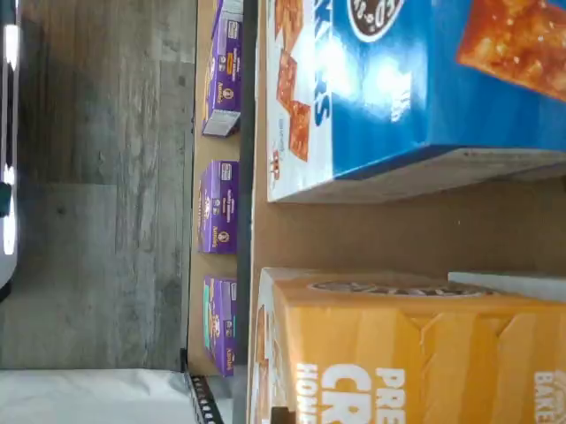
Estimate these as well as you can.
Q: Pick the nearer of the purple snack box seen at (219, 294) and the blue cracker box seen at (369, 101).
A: the blue cracker box
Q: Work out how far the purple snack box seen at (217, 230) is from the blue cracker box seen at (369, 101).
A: ~615 mm
